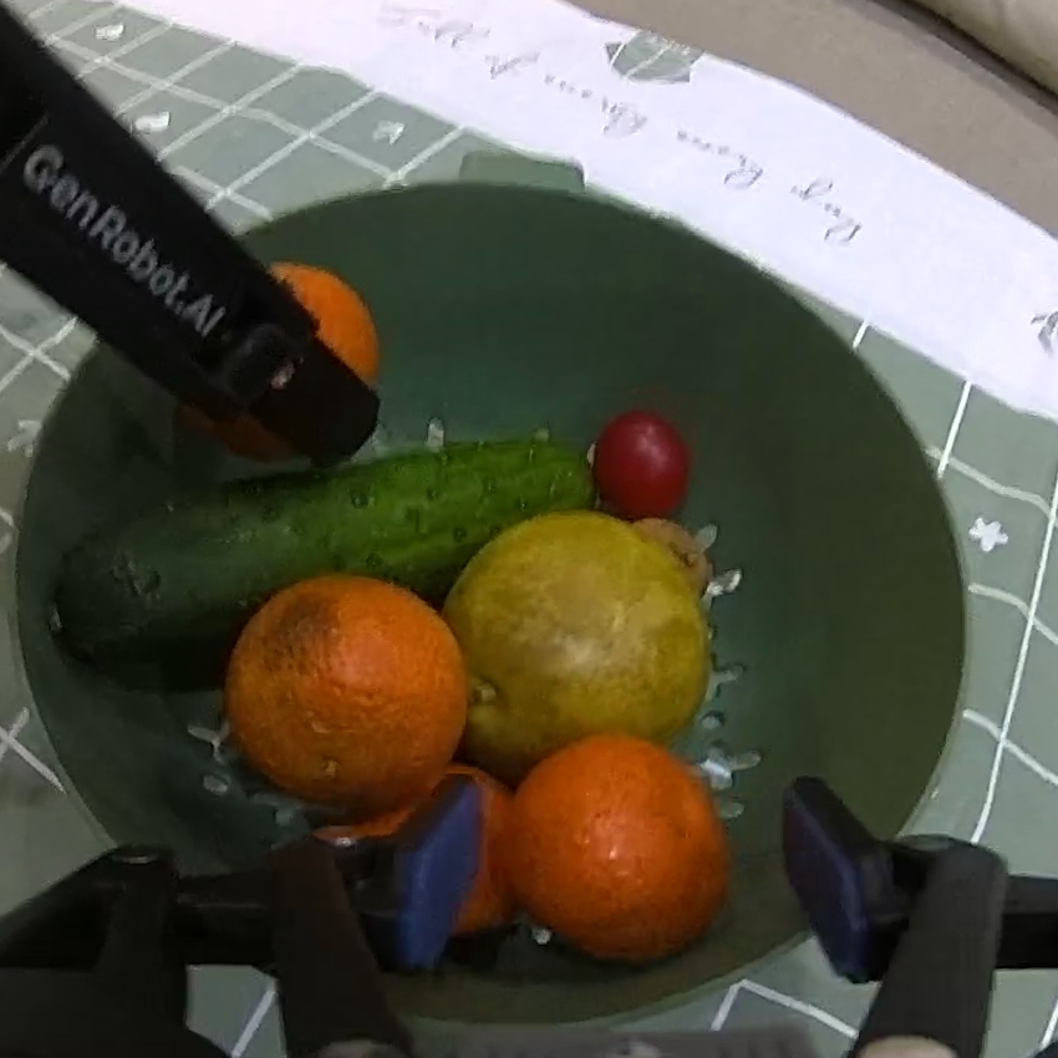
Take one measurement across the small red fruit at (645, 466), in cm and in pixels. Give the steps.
Actual size ≈ 2.5 cm
Endpoints: (593, 466), (687, 466)
Size in the image = 687 - 593 = 94 px
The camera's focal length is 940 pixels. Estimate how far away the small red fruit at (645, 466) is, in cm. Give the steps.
Depth = focal length · actual size / size in the image = 940 · 2.5 / 94 = 25.0 cm
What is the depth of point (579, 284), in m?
0.24
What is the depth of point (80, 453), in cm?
16.7
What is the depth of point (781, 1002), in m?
0.21
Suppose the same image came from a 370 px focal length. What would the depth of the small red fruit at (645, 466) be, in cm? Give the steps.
Depth = focal length · actual size / size in the image = 370 · 2.5 / 94 = 9.8 cm
